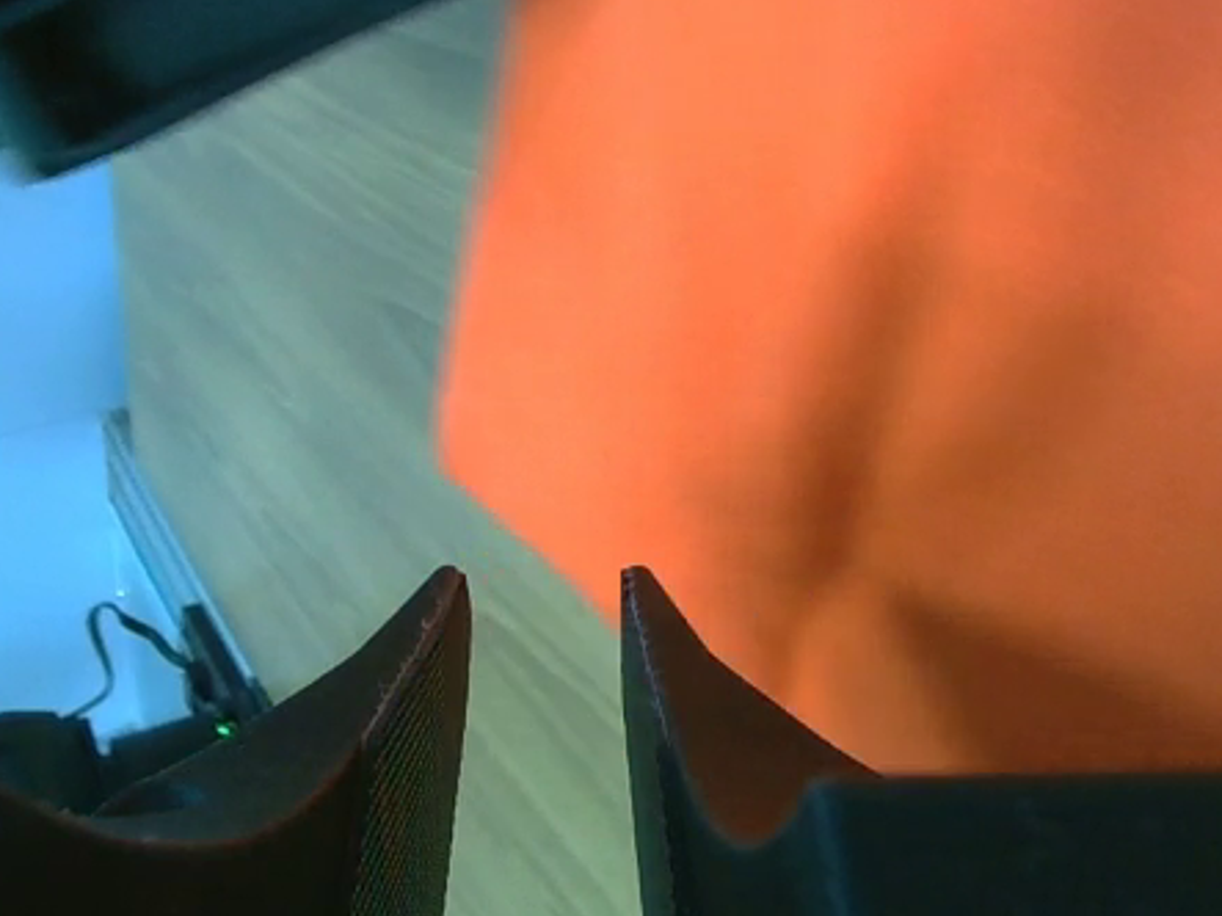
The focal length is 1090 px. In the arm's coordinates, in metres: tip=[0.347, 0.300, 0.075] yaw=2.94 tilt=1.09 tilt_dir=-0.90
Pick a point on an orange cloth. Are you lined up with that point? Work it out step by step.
Orange cloth: at (966, 263)
Going straight down, the gripper lands at: (771, 528)
Gap right in the picture ≈ 0.032 m
Gap up in the picture ≈ 0.044 m
Picture right, in the arm's axes = (cos(yaw), sin(yaw)) = (cos(2.94), sin(2.94)) = (-0.980, 0.200)
Picture up, in the arm's axes = (-sin(yaw), cos(yaw)) = (-0.200, -0.980)
Move = gap right × picture right + gap up × picture up = 0.032 × (-0.980, 0.200) + 0.044 × (-0.200, -0.980) = (-0.040, -0.037) m
Goal = tip + move = (0.347, 0.300) + (-0.040, -0.037) = (0.307, 0.263) m
Distance to move = √((-0.040)² + (-0.037)²) = 0.054 m
Lined up (within 0.02 m)? 0.054 ≥ 0.02, so no
